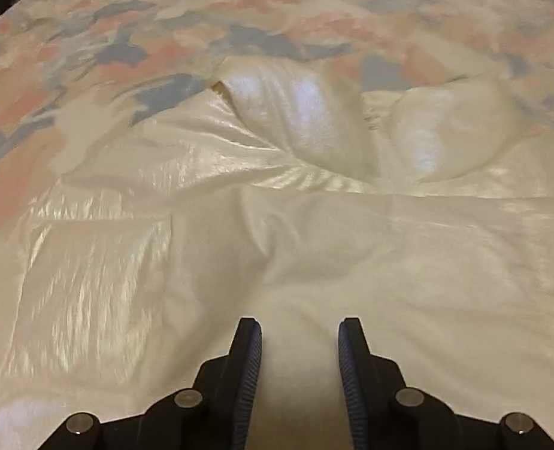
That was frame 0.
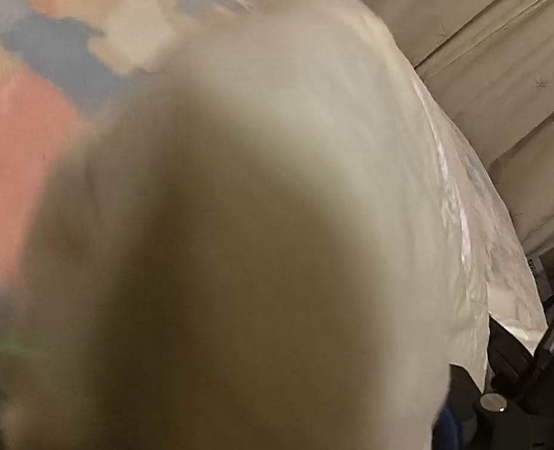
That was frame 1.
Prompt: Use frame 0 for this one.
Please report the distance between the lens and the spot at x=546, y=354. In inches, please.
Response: ~5.2 inches

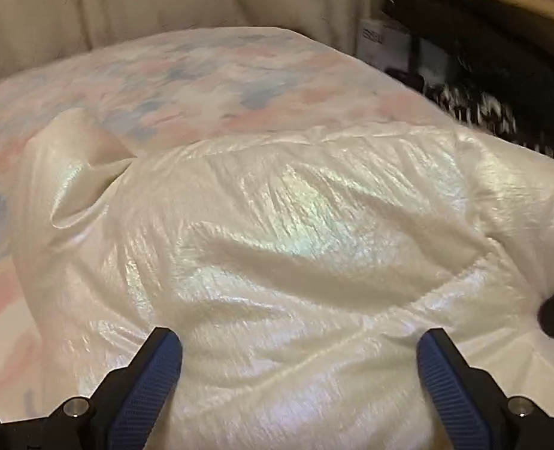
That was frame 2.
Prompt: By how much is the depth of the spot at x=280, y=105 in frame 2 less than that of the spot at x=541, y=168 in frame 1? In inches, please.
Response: 26.0 inches

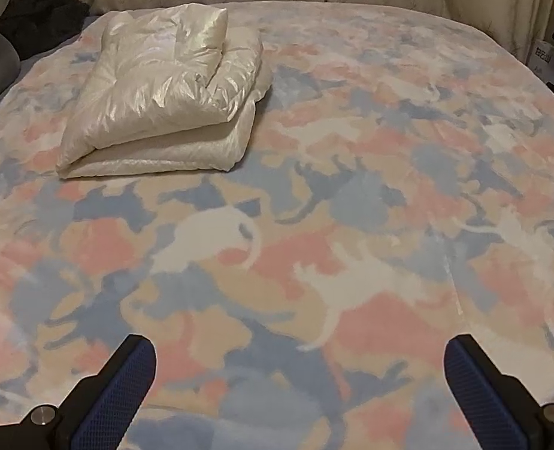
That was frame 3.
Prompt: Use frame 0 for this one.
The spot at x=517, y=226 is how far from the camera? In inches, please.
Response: ~7.1 inches

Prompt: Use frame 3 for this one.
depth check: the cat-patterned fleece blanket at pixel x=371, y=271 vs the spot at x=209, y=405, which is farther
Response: the cat-patterned fleece blanket at pixel x=371, y=271

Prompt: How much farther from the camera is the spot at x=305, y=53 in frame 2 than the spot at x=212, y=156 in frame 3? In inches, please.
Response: 8.8 inches

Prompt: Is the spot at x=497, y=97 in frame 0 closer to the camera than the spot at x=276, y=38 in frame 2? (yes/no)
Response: yes

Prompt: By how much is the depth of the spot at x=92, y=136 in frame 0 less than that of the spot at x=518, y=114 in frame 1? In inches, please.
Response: 35.9 inches

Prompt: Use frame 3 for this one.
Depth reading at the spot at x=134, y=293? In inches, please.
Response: ~17.5 inches

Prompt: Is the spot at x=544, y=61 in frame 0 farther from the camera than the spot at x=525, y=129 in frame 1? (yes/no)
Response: no

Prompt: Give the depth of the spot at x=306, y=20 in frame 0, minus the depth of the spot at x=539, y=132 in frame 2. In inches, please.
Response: -12.2 inches

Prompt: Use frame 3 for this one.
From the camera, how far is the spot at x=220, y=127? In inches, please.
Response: ~22.4 inches

